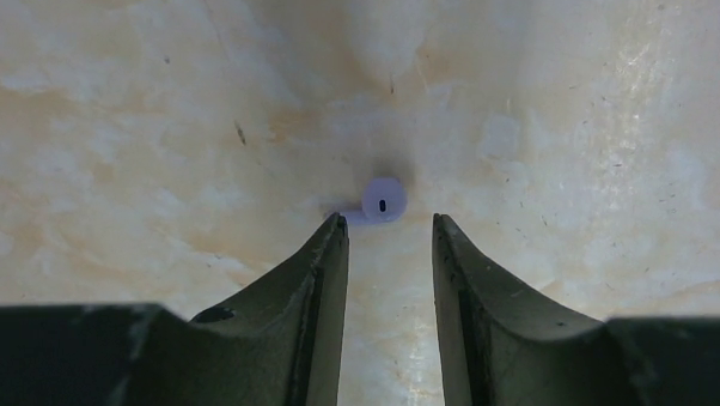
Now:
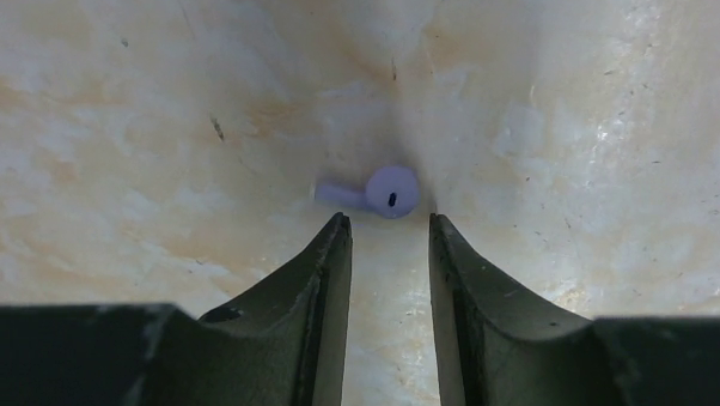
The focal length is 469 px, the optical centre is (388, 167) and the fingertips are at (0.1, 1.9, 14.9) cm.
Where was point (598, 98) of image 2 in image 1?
[564, 109]
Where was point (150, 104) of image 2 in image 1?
[184, 113]
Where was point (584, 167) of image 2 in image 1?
[556, 169]
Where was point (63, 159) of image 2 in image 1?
[105, 161]
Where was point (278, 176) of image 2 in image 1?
[290, 177]
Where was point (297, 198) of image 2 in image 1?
[307, 196]
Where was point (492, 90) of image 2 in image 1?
[474, 101]
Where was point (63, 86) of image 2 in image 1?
[112, 97]
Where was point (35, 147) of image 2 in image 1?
[82, 150]
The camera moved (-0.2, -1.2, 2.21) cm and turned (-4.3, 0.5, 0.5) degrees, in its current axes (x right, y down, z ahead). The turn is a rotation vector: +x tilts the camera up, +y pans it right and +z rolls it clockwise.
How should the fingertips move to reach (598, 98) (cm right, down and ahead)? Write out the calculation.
In image 1: (564, 109)
Lens distortion: small
With the camera's turn undone = (564, 109) rotated by (4.3, -0.5, -0.5) degrees = (561, 72)
Disparity in x = 561 - 598 = -37 px
Pixels from centre = 561 - 388 = 173 px
Depth = (focal length × move right - pixels from centre × move ahead) / disparity = (469 × (-0.2) - 173 × 2.21) / (-37) = (-93.8 - 382.33) / (-37) = -476.13 / (-37) = 12.9 cm
Right of the camera = (x - centre x) × depth / focal length = (598 - 388) × 12.9 / 469 = 5.8 cm
Down from the camera = (y - centre y) × depth / focal length = (98 - 167) × 12.9 / 469 = -1.9 cm
From the fingertips = (right, down, depth) - fingertips = (5.8, -1.9, 12.9) - (0.1, 1.9, 14.9) = (5.7, -3.8, -2.0) cm
Is that point where the fingertips would close? no
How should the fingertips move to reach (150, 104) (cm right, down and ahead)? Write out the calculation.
In image 1: (184, 113)
Lens distortion: small
With the camera's turn undone = (184, 113) rotated by (4.3, -0.5, -0.5) degrees = (176, 79)
Disparity in x = 176 - 150 = 26 px
Pixels from centre = 176 - 388 = -212 px
Depth = (focal length × move right - pixels from centre × move ahead) / disparity = (469 × (-0.2) - (-212) × 2.21) / 26 = (-93.8 - (-468.52)) / 26 = 374.72 / 26 = 14.4 cm
Right of the camera = (x - centre x) × depth / focal length = (150 - 388) × 14.4 / 469 = -7.3 cm
Down from the camera = (y - centre y) × depth / focal length = (104 - 167) × 14.4 / 469 = -1.9 cm
From the fingertips = (right, down, depth) - fingertips = (-7.3, -1.9, 14.4) - (0.1, 1.9, 14.9) = (-7.4, -3.8, -0.5) cm
Is that point where the fingertips would close? no
